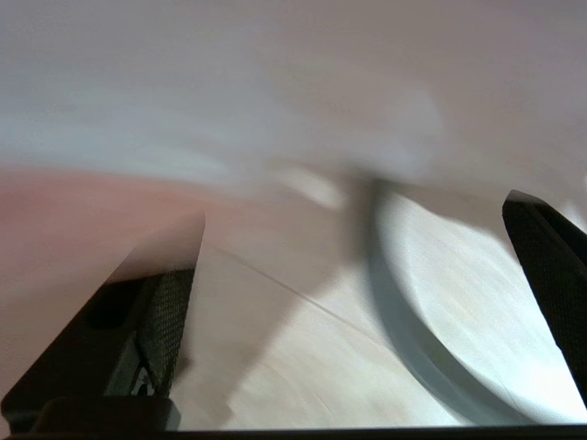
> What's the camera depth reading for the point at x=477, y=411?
26.4 cm
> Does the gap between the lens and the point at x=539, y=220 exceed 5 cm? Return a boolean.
true
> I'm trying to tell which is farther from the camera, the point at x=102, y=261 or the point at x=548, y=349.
the point at x=102, y=261
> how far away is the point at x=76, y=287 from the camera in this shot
25.3 cm
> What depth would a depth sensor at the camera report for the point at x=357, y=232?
24.0 cm
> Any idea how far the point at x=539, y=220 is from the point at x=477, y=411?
21.1 cm
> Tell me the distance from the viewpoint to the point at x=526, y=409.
24.0 cm
